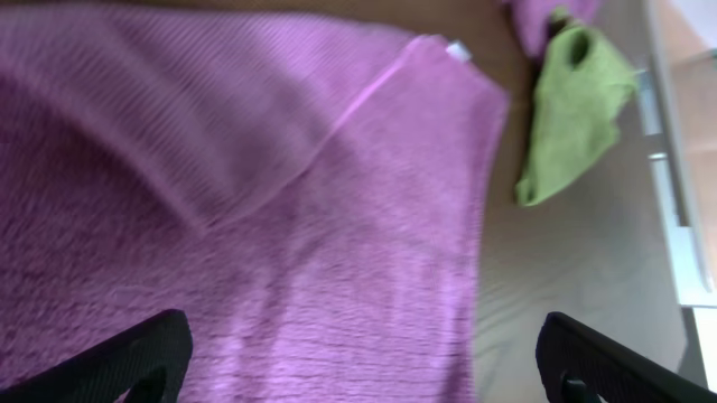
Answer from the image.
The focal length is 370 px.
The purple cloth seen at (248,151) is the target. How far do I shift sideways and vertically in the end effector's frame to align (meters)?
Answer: 0.050 meters left; 0.021 meters up
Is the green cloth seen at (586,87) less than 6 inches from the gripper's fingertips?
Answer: No
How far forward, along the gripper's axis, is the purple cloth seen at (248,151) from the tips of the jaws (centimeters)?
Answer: ~8.6 centimeters
